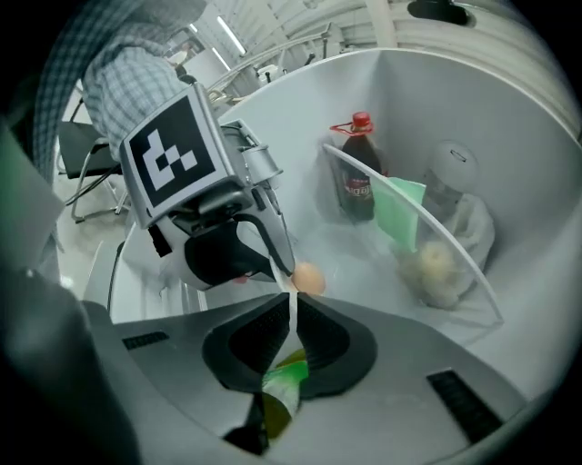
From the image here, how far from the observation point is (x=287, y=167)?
268 mm

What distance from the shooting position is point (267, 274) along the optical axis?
0.499 feet

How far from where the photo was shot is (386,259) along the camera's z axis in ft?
1.189

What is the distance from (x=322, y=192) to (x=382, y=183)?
0.645 feet

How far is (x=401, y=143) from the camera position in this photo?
0.270m

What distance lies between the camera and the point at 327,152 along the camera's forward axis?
0.272m

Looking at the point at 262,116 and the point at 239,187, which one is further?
the point at 262,116

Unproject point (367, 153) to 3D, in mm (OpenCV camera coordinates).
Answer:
(138, -138, 214)

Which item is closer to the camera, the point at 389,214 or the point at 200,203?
the point at 200,203

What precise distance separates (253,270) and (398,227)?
0.250 m

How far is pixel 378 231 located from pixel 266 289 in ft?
1.425

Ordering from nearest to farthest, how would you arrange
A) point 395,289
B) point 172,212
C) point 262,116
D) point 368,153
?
point 172,212 < point 262,116 < point 368,153 < point 395,289

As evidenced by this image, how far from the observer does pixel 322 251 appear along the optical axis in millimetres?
456

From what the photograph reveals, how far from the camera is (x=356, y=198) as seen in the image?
315 millimetres

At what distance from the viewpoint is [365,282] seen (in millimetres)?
364

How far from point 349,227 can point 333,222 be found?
0.194ft

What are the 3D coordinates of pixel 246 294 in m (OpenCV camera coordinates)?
(-0.172, 0.249, 0.486)

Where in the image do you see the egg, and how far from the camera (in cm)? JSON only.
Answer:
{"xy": [309, 280], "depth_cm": 16.6}
